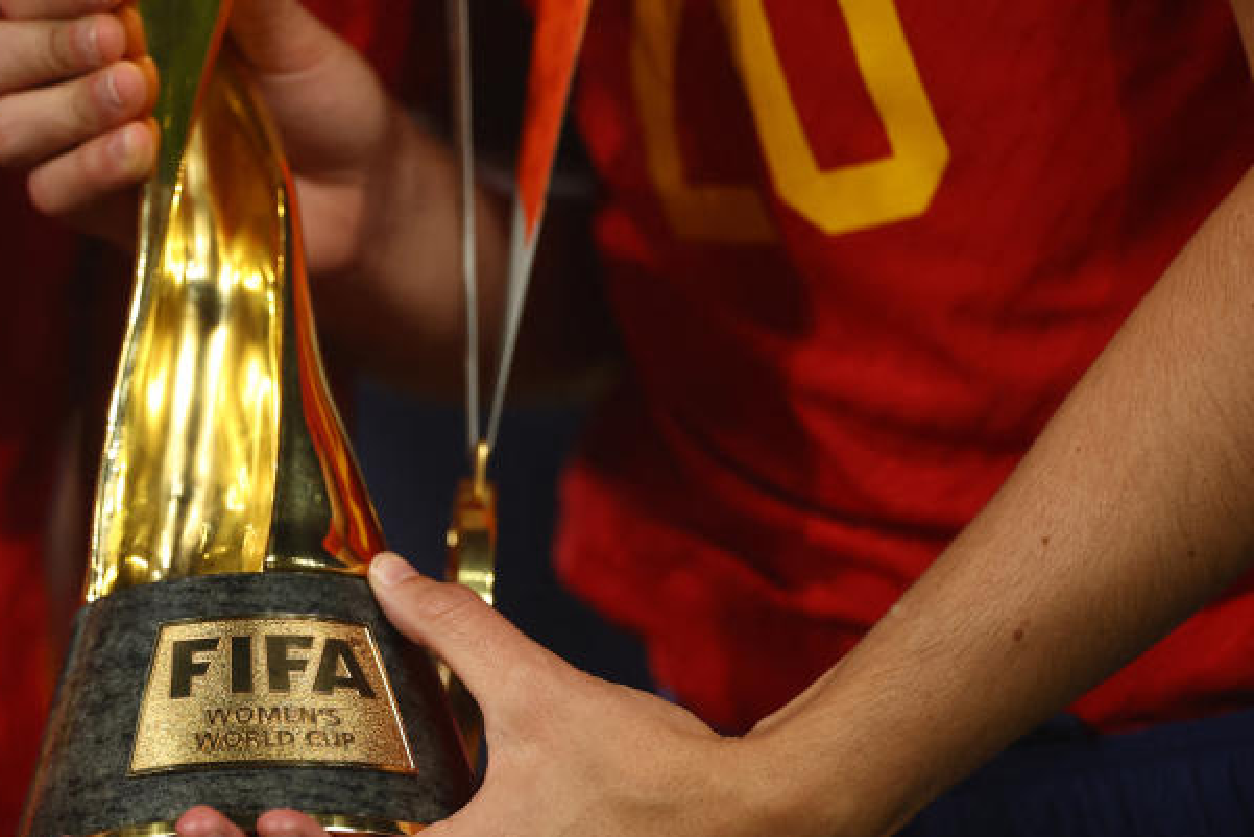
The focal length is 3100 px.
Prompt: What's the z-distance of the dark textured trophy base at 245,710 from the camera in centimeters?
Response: about 75.7 cm

